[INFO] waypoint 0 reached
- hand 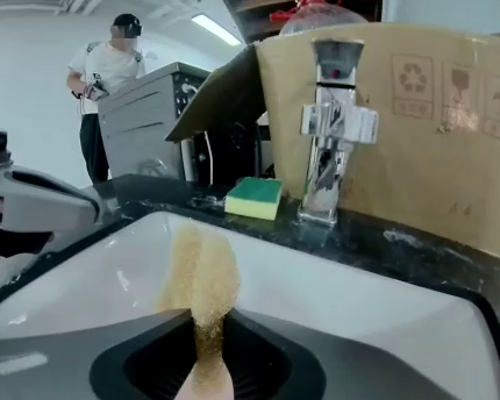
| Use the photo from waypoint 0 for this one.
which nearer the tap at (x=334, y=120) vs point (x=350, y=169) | the tap at (x=334, y=120) |
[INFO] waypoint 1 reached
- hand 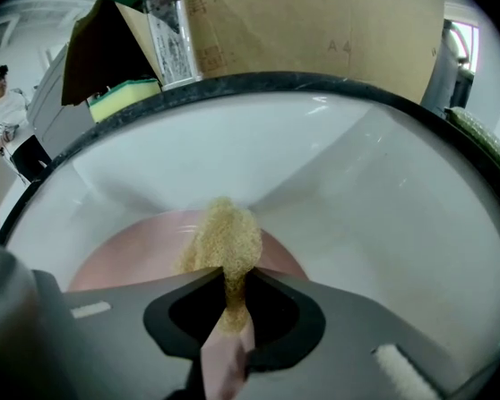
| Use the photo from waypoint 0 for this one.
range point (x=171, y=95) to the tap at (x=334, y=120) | 44.2 centimetres |
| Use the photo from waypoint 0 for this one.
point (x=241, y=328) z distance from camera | 7.6 centimetres |
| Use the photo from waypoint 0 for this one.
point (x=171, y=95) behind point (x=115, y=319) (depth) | 27.6 centimetres |
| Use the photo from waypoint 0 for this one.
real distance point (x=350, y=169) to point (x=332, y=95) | 10.2 centimetres |
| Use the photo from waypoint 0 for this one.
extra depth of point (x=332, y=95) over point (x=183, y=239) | 5.0 centimetres |
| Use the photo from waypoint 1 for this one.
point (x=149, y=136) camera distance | 10.5 centimetres |
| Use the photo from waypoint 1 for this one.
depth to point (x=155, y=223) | 15.4 centimetres |
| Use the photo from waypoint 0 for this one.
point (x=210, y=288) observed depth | 8.9 centimetres |
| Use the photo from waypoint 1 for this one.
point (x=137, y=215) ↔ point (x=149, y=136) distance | 13.3 centimetres |
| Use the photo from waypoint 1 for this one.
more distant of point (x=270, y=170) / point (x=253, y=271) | point (x=270, y=170) |
